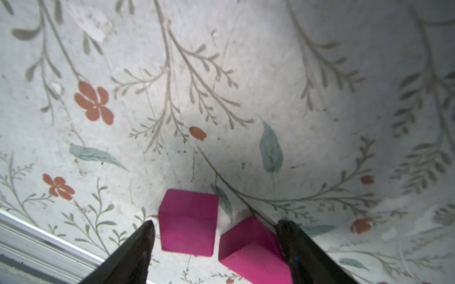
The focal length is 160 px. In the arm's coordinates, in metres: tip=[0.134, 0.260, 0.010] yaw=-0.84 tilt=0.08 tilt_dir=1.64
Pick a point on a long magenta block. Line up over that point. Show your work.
Long magenta block: pixel (251, 251)
Spot straight below the gripper: (223, 224)
Offset right in the image ≈ 0.017 m
Offset up in the image ≈ -0.002 m
Image right, in the arm's axes = (cos(yaw), sin(yaw)) = (cos(-0.84), sin(-0.84)) = (0.667, -0.745)
Image up, in the arm's axes = (-sin(yaw), cos(yaw)) = (0.745, 0.667)
Move = offset right × image right + offset up × image up = 0.017 × (0.667, -0.745) + (-0.002) × (0.745, 0.667) = (0.010, -0.014) m
Target = tip + move = (0.134, 0.260) + (0.010, -0.014) = (0.144, 0.246) m
Length of the move = √(0.010² + (-0.014)²) = 0.017 m
Lined up before moving (within 0.02 m)? 0.017 < 0.02, so yes
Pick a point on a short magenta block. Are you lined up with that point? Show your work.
Short magenta block: pixel (188, 224)
Spot straight below the gripper: (223, 224)
Offset right in the image ≈ -0.016 m
Offset up in the image ≈ 0.016 m
Image right, in the arm's axes = (cos(yaw), sin(yaw)) = (cos(-0.84), sin(-0.84)) = (0.667, -0.745)
Image up, in the arm's axes = (-sin(yaw), cos(yaw)) = (0.745, 0.667)
Move = offset right × image right + offset up × image up = -0.016 × (0.667, -0.745) + 0.016 × (0.745, 0.667) = (0.001, 0.023) m
Target = tip + move = (0.134, 0.260) + (0.001, 0.023) = (0.135, 0.283) m
Length of the move = √(0.001² + 0.023²) = 0.023 m
Lined up (within 0.02 m)? 0.023 ≥ 0.02, so no
